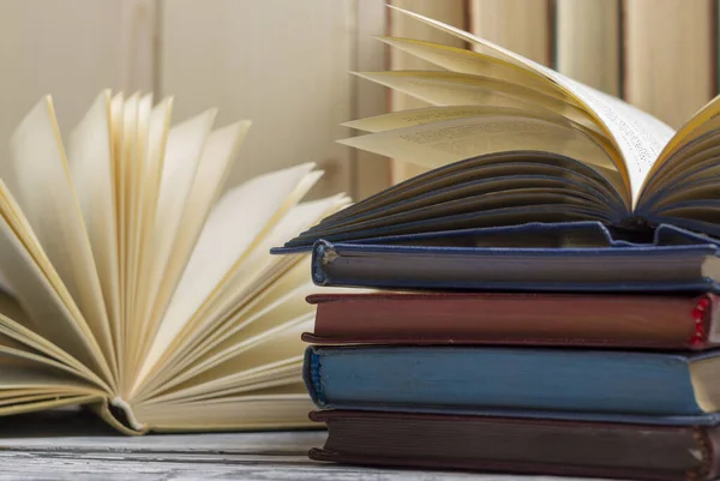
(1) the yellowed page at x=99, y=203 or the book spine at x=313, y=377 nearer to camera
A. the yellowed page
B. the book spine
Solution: B
